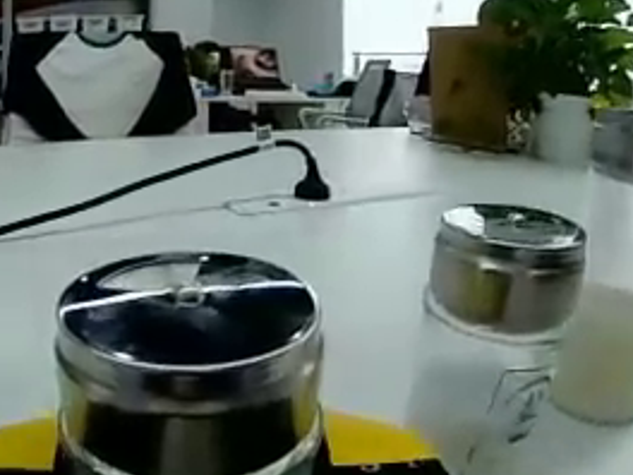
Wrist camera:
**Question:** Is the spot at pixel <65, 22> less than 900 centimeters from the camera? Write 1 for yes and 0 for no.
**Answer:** 1

